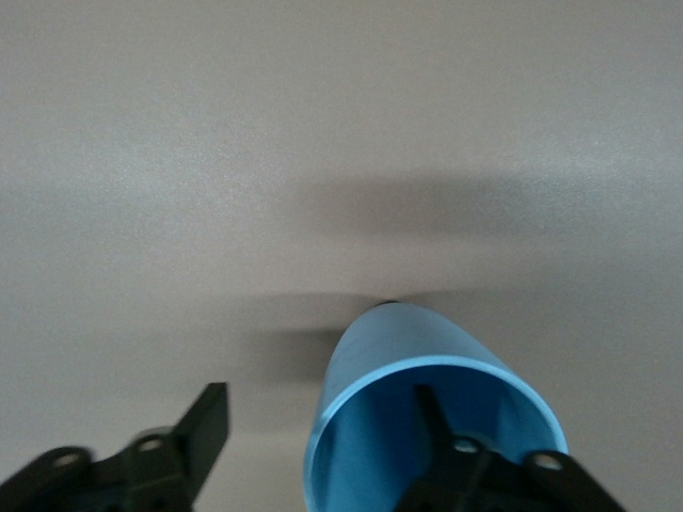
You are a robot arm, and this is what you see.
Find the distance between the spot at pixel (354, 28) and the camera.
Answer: Looks like 185 mm.
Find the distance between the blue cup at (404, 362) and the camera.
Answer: Looks like 110 mm.
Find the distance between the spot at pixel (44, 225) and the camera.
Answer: Looks like 196 mm.
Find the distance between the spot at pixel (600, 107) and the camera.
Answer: Looks like 193 mm.
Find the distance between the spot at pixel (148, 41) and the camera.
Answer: Looks like 184 mm.
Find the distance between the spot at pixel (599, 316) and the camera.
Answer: Looks like 210 mm.
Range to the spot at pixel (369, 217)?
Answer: The camera is 199 mm from the spot at pixel (369, 217).
